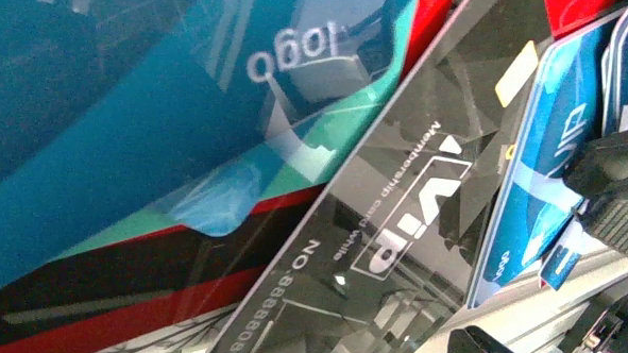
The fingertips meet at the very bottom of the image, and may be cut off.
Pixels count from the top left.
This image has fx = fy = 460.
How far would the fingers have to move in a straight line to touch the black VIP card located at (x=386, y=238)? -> The gap between the jaw tips and the black VIP card located at (x=386, y=238) is about 2.8 cm.
